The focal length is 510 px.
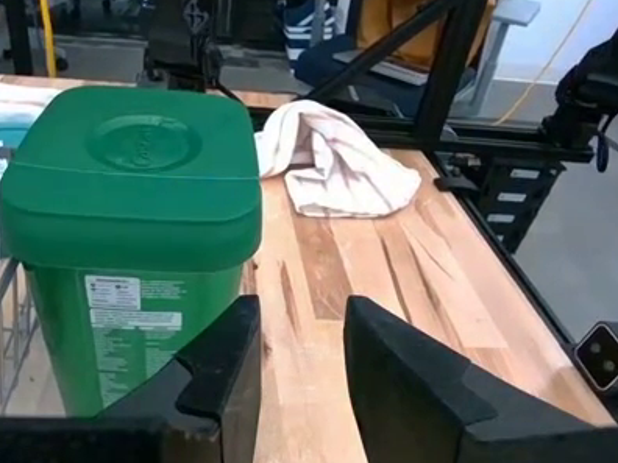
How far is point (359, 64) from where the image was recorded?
77.2 centimetres

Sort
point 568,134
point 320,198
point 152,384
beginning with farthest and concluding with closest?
point 568,134 > point 320,198 > point 152,384

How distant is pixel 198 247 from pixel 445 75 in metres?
0.659

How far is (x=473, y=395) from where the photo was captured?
66 millimetres

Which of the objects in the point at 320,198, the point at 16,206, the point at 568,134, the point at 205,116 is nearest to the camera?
the point at 16,206

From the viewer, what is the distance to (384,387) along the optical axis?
0.265 feet

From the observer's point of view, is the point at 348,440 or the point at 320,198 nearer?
the point at 348,440

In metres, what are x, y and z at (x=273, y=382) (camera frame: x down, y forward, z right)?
(0.126, 0.420, -0.030)

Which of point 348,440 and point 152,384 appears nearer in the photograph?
point 152,384

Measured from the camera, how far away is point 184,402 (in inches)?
2.39

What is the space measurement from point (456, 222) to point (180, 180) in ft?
1.684

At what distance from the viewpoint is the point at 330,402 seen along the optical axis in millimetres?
416

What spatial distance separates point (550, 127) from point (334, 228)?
1.584 feet

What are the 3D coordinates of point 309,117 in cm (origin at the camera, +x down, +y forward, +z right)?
(-14.9, 66.8, -0.1)

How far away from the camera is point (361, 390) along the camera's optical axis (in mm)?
92

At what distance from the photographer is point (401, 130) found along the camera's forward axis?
86.9cm

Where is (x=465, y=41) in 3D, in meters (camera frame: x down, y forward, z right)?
(-0.272, 0.755, 0.221)

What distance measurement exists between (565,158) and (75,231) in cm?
86.0

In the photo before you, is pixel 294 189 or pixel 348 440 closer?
pixel 348 440

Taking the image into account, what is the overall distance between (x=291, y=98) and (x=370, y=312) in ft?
2.807

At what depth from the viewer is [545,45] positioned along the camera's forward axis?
338.8cm

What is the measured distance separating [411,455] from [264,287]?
0.451 m

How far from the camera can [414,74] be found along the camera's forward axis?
177.5 cm
